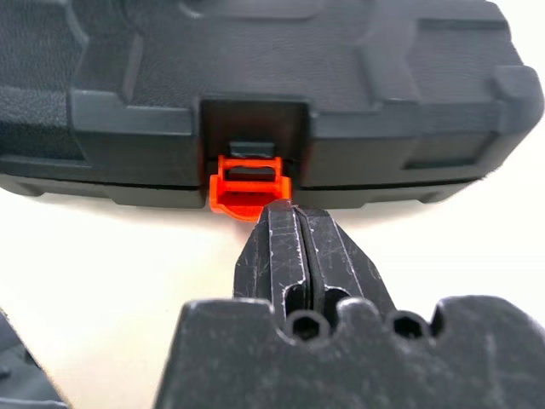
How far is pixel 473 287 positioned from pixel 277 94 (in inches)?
4.77

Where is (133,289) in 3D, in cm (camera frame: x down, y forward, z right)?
(3.5, 13.6, -5.5)

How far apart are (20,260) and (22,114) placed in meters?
0.067

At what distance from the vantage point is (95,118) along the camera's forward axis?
0.100 meters

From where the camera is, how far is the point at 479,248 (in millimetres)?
156

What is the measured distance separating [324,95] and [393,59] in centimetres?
3.3

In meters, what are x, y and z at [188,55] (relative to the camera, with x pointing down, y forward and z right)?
(-0.049, 0.111, -0.026)

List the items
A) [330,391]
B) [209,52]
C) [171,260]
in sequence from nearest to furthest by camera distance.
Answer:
[330,391] → [209,52] → [171,260]

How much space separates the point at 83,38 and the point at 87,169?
1.71 inches

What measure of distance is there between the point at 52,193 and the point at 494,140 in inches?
7.19

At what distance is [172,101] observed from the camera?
103mm

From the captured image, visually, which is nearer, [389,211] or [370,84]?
[370,84]

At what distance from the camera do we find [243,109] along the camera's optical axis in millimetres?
107

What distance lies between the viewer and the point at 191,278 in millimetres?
139

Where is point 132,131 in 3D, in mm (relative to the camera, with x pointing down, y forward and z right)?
(-21, 100, -41)

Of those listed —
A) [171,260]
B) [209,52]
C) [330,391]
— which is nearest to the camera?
[330,391]

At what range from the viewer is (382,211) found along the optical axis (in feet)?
0.524

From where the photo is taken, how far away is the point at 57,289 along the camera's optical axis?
0.134 metres

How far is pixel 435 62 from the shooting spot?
123mm

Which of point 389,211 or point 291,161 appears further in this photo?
point 389,211

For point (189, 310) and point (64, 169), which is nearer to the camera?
point (189, 310)

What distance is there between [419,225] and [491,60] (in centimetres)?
7.3

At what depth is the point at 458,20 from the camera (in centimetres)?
13.6
